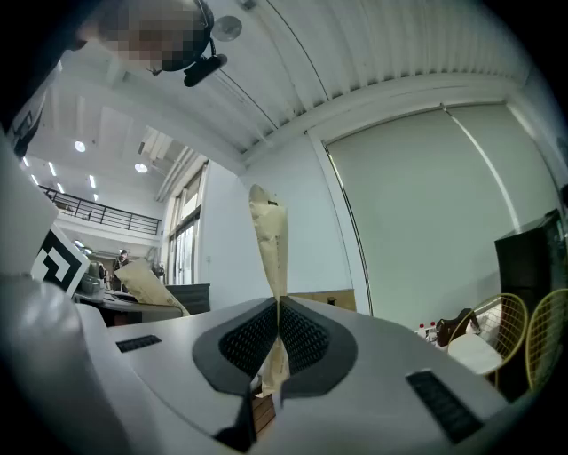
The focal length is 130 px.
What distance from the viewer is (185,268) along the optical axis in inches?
114.70

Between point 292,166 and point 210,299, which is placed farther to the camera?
point 210,299

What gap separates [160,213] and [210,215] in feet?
16.859

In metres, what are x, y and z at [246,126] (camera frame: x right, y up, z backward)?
(-0.468, 1.248, -1.394)

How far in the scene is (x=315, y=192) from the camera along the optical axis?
3.987 ft

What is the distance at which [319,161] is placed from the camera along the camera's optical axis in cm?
127.1

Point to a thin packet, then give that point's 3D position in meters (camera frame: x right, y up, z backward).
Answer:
(268, 259), at (-0.013, -0.025, -0.107)

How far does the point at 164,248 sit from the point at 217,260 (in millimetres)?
4202

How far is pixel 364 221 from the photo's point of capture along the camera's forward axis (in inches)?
41.62

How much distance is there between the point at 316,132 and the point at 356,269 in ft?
4.836

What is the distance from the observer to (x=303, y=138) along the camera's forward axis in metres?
1.442

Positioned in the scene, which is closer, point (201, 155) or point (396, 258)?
point (396, 258)

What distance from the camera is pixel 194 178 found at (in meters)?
4.291

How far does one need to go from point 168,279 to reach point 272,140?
17.467 ft

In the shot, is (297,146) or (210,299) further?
(210,299)

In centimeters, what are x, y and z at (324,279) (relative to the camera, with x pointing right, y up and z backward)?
(31.3, -40.3, -99.0)

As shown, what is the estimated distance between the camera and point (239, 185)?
186.1cm

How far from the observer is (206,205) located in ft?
7.661
